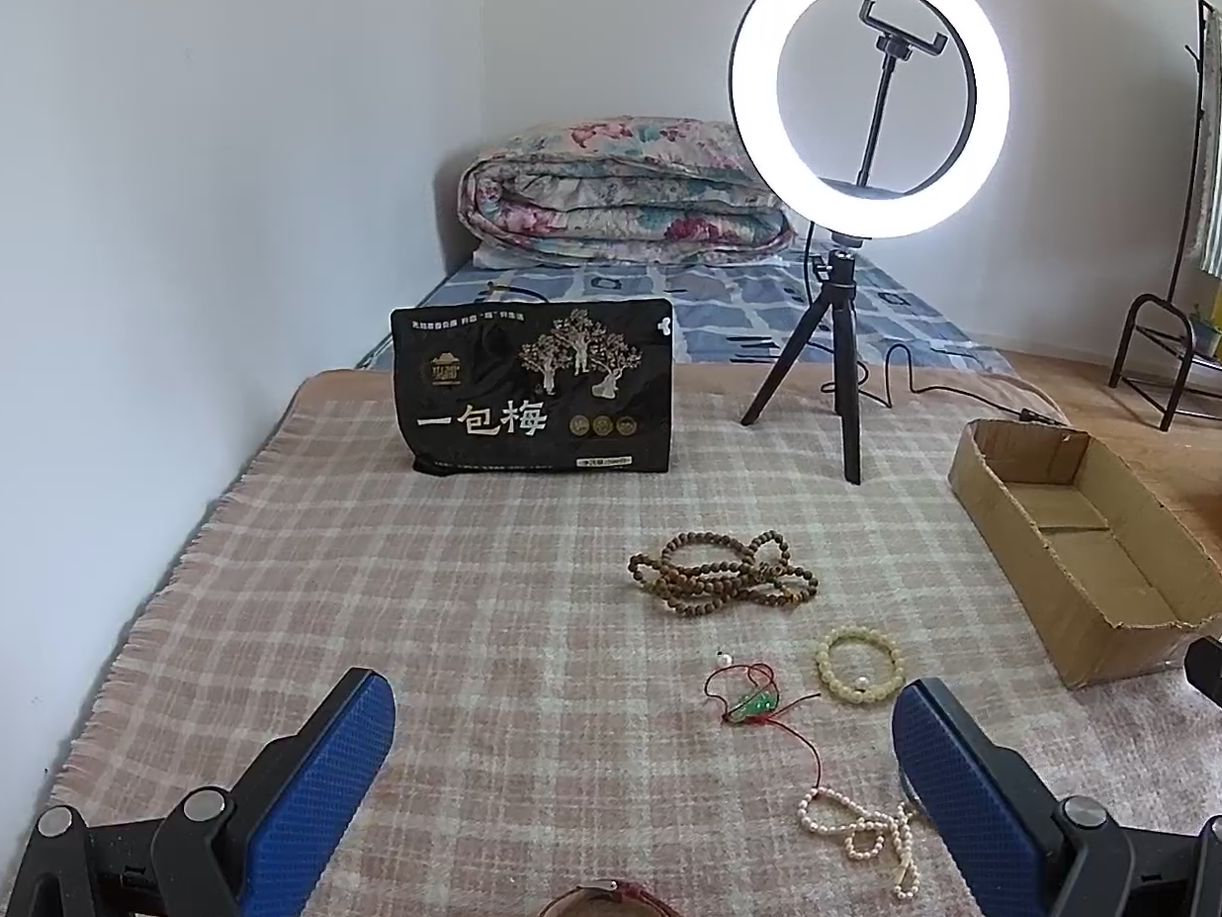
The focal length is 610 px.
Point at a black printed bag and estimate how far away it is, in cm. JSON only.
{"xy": [494, 383], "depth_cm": 48.9}
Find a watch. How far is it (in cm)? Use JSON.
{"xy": [615, 892], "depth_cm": 23.0}
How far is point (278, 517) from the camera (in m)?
0.46
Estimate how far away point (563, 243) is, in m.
1.18
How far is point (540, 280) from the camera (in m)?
1.12
